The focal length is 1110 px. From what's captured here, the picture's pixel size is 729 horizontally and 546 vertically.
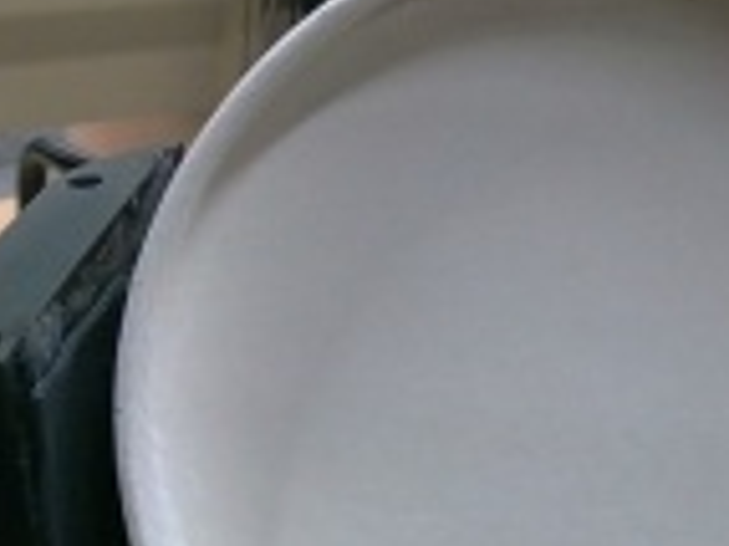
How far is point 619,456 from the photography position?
0.273 feet

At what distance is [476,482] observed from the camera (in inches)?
3.32

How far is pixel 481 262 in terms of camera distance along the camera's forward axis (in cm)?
8.5

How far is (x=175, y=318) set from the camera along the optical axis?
3.31 inches

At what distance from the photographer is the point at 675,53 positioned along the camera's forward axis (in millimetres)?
84

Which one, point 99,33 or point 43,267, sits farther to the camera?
point 99,33

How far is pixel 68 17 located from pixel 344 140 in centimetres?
174.4

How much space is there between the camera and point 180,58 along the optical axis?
189.3 cm

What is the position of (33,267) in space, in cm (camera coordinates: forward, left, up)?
(8.3, 2.4, 0.1)

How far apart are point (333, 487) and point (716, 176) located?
3.8 cm

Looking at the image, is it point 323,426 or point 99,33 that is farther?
point 99,33

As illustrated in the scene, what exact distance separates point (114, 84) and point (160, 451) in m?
1.817

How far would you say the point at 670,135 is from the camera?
0.084 meters

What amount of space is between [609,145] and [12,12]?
5.605 feet

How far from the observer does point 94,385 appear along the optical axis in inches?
3.32

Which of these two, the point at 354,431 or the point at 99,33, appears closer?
the point at 354,431

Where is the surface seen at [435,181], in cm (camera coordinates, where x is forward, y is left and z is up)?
(8.6, -0.6, 0.7)

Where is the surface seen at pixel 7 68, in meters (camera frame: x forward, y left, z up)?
(1.693, 0.533, 0.309)

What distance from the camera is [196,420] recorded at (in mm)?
85

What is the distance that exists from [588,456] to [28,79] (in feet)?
5.737
